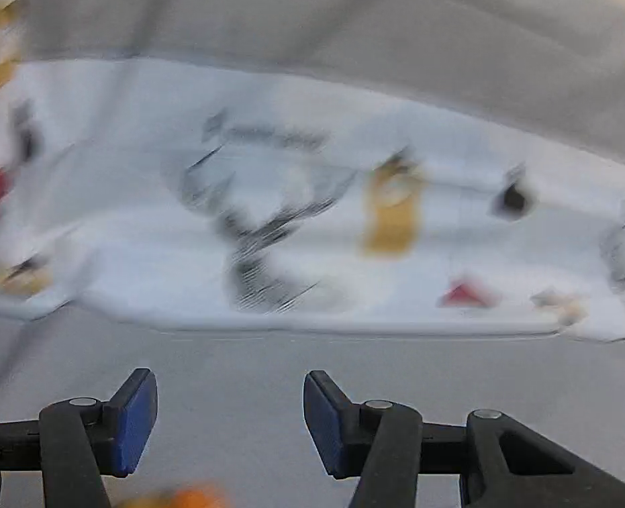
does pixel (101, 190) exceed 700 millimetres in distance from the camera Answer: No.
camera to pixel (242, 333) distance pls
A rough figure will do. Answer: 43 centimetres.
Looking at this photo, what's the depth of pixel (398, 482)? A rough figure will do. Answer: 7 centimetres.
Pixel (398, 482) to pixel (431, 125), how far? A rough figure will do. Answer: 53 centimetres.
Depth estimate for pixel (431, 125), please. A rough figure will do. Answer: 56 centimetres.
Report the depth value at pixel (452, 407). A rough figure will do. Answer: 42 centimetres.
